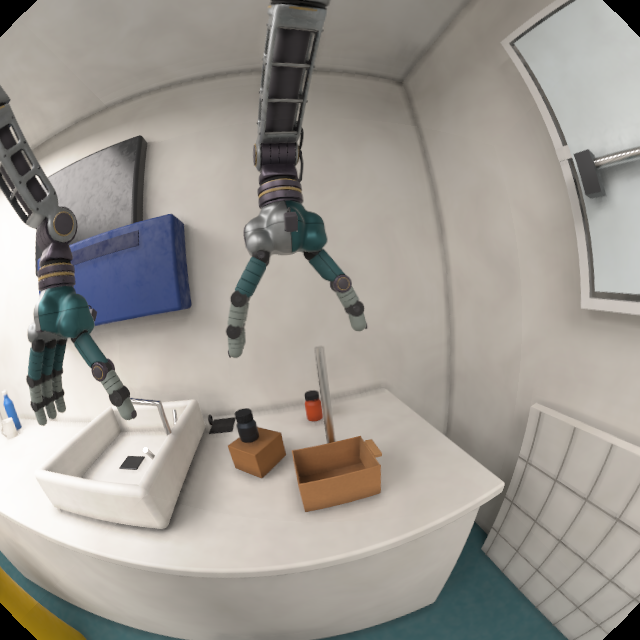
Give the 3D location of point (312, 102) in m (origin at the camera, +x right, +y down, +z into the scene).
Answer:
(-0.037, -1.078, 0.955)

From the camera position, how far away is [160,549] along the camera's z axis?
328 mm

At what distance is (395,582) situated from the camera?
0.43m

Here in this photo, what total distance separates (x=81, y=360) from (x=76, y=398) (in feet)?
0.77

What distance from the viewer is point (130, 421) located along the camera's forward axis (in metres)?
0.82

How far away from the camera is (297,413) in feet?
3.34

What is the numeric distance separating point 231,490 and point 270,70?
35.63 inches

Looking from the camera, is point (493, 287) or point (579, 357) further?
point (493, 287)

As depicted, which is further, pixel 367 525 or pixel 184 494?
pixel 184 494

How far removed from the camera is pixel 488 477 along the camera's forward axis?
466 millimetres

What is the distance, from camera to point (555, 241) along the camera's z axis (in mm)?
550

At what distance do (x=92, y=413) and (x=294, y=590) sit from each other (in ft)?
4.09

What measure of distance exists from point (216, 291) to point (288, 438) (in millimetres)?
633

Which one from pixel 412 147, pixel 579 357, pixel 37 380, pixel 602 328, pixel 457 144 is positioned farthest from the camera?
pixel 412 147

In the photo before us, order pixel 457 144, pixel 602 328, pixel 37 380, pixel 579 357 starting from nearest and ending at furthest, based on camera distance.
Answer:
pixel 37 380 < pixel 602 328 < pixel 579 357 < pixel 457 144

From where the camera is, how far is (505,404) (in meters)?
0.85

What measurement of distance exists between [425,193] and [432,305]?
57.2cm

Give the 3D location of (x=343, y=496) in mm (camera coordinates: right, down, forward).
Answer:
(55, 410, 499)

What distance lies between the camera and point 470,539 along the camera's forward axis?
0.85m

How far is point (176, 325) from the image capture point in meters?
0.96

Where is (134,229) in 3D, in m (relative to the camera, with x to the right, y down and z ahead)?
(-0.705, -0.344, 0.758)

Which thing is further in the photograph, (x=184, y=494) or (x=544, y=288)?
(x=544, y=288)

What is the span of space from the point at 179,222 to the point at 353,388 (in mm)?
1035
